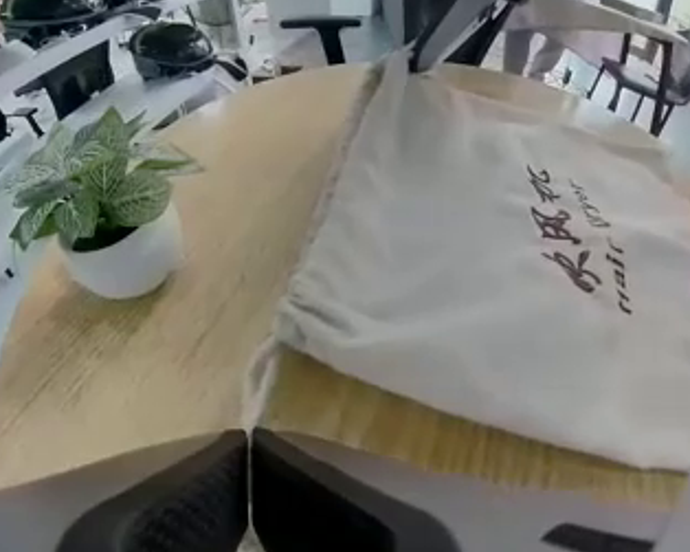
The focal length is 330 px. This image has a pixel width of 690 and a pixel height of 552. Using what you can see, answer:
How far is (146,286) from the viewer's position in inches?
5.28

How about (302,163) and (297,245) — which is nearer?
(297,245)

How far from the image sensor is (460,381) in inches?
5.29

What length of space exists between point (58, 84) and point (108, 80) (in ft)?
1.19

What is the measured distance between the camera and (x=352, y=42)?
2862 millimetres

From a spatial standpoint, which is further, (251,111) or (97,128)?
(251,111)

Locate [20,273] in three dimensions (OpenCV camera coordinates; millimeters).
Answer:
(-1509, 0, 1091)

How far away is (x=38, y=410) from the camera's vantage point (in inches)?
4.09

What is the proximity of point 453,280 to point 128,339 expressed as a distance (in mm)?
154

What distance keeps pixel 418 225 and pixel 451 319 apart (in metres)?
0.05

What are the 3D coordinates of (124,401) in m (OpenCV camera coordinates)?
(-0.091, 0.056, 0.116)

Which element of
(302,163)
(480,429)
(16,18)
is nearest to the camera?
(480,429)

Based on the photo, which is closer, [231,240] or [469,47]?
[231,240]

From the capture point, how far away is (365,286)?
0.15 metres

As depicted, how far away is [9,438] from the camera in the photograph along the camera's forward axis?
0.09 meters

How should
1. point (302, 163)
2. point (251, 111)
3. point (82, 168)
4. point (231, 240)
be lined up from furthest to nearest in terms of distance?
1. point (251, 111)
2. point (302, 163)
3. point (231, 240)
4. point (82, 168)

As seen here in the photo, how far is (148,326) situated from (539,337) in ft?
0.60

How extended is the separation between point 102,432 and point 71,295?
0.276 feet

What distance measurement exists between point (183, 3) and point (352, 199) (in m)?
1.52

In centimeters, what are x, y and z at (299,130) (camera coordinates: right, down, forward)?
(-3.2, -11.6, 25.2)

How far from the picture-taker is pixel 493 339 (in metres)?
0.14

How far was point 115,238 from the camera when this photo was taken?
0.374 feet

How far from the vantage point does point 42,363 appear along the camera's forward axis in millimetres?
117
